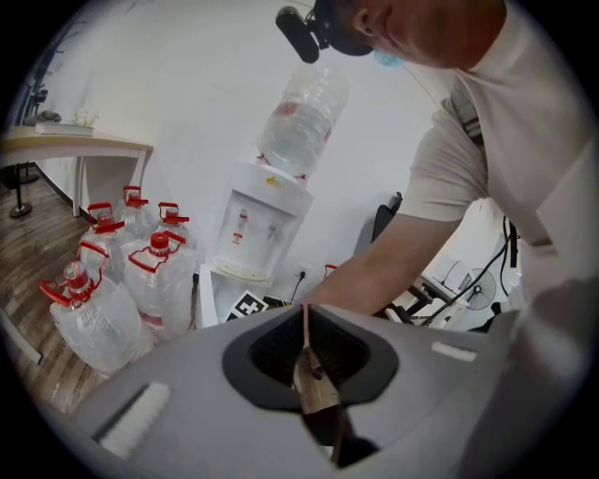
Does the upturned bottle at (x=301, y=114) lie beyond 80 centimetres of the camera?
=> no
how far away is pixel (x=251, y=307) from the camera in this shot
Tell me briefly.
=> Judging by eye, pixel (x=251, y=307) is 28.2 centimetres from the camera.
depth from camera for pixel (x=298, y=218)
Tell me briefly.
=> Measured from the camera, pixel (x=298, y=218) is 50.2 centimetres away.
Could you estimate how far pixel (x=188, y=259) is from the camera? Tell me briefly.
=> The depth of pixel (x=188, y=259) is 46.8 centimetres.
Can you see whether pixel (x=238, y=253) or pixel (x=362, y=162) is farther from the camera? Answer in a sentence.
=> Of the pair pixel (x=238, y=253) and pixel (x=362, y=162), the one farther out is pixel (x=362, y=162).
